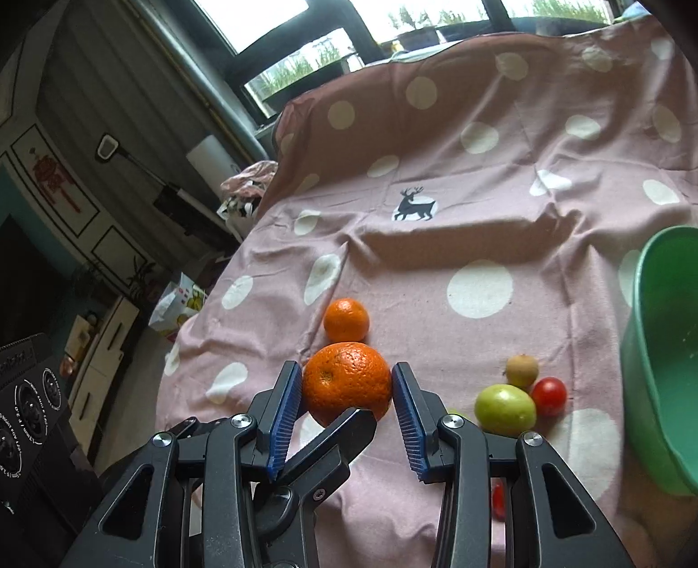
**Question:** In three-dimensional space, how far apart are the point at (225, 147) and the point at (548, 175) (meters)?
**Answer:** 1.247 m.

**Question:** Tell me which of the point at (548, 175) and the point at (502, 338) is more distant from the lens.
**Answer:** The point at (548, 175).

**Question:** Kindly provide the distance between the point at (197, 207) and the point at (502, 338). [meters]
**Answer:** 1.404 m.

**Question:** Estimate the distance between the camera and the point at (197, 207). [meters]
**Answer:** 1.204 m.

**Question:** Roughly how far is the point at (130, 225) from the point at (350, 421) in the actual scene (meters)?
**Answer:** 2.365 m.

